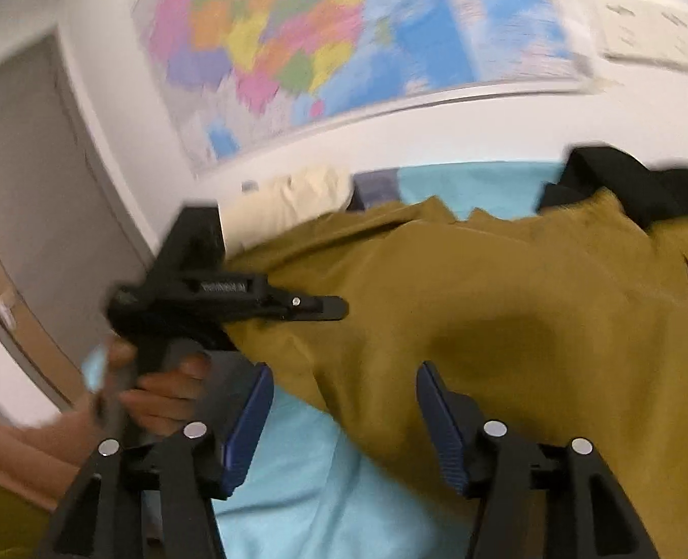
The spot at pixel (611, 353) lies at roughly 0.12 meters from the camera.
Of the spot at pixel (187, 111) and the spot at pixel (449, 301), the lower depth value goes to the spot at pixel (449, 301).
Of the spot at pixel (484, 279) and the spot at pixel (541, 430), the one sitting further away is the spot at pixel (484, 279).
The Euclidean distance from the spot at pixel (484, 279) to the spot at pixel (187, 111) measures 0.84 meters.
